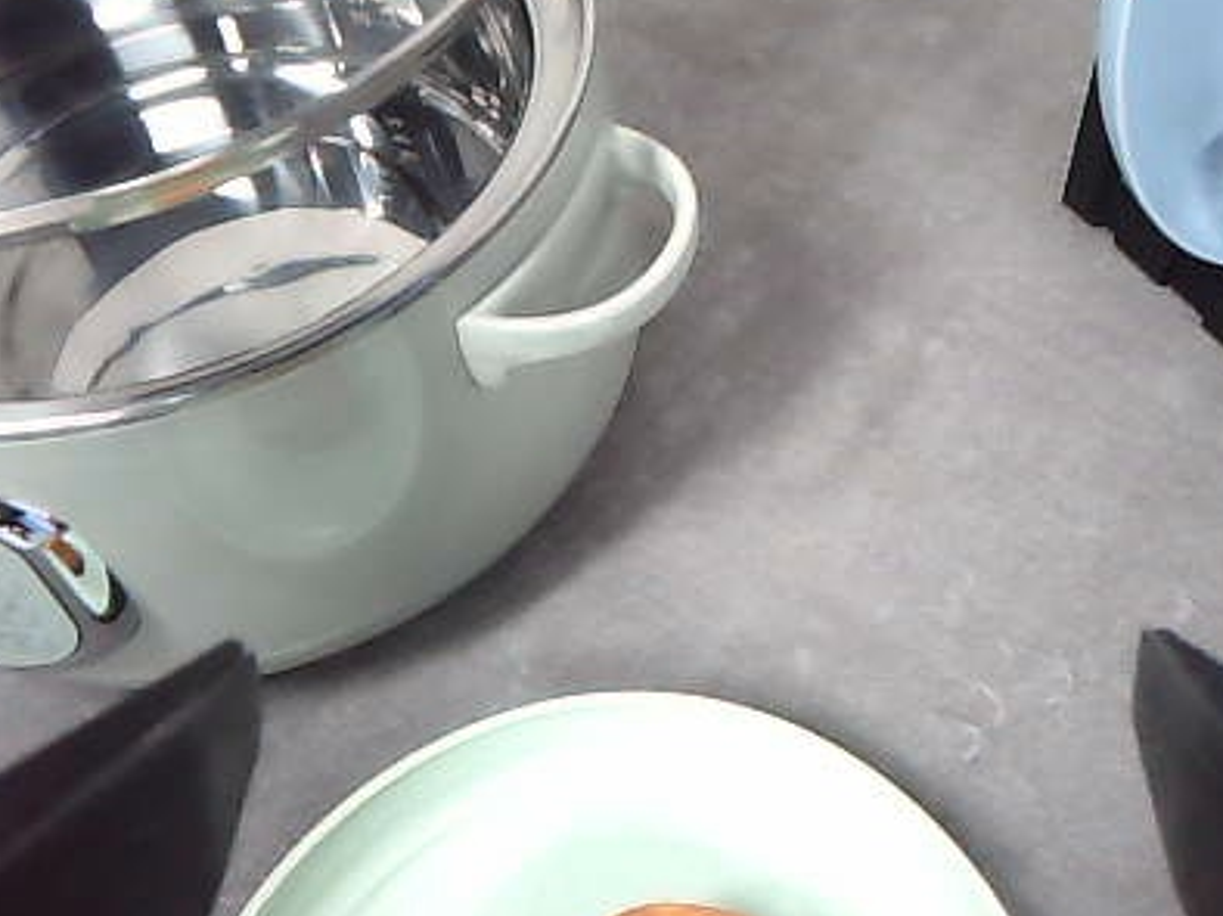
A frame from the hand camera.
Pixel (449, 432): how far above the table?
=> 0.090 m.
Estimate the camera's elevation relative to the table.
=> 0.364 m.
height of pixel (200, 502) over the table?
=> 0.104 m.
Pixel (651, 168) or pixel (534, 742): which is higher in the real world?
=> Pixel (651, 168).
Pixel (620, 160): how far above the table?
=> 0.117 m.
